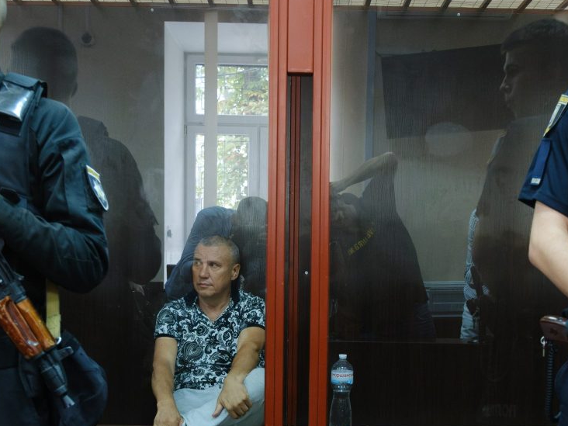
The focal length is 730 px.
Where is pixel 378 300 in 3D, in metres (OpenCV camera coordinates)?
(0.32, 0.30, 2.42)

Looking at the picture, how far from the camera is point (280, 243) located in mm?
2254

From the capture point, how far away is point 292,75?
2.27 m

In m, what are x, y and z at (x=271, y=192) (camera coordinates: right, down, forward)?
(-0.04, -0.06, 2.26)

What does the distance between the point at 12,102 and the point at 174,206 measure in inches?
35.0

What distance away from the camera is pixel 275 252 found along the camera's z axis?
2250 mm

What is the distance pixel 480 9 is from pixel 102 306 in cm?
162

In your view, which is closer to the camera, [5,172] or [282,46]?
[5,172]

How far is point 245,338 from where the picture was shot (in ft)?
7.56

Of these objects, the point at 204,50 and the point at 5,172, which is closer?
the point at 5,172

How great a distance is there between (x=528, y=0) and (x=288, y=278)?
3.99ft

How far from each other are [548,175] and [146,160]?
4.57 feet

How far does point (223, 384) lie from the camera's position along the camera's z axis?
7.60 ft

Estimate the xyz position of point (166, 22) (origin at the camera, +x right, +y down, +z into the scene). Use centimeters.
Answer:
(-38, -62, 244)

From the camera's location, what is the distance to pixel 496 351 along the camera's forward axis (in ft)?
7.99

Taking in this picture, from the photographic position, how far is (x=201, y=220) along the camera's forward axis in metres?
2.41

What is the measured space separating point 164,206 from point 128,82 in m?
0.42

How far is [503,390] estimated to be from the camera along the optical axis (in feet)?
7.97

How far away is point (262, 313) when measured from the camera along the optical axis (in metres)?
2.29

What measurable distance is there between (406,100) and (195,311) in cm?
99
